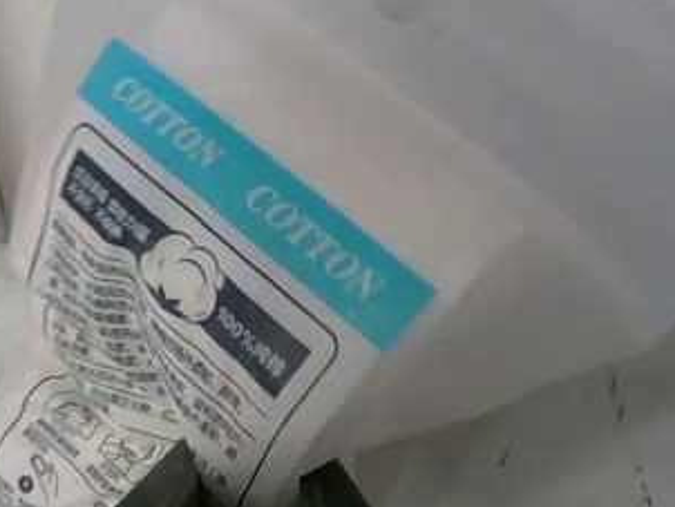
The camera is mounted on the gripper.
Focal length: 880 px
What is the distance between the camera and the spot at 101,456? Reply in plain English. Seen from the camera, the spot at 101,456 lies at a depth of 13.7 centimeters.
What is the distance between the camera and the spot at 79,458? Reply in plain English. Seen from the camera, the spot at 79,458 lies at a depth of 13.9 centimeters.
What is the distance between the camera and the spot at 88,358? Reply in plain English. Seen from the camera, the spot at 88,358 lies at a depth of 13.5 centimeters.
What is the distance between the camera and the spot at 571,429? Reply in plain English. Seen from the camera, the spot at 571,429 lies at a depth of 15.2 centimeters.
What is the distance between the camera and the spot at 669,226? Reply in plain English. Seen from the camera, the spot at 669,226 lies at a depth of 12.5 centimeters.
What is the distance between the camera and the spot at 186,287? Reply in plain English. Seen from the camera, the spot at 186,287 lies at a depth of 12.5 centimeters.
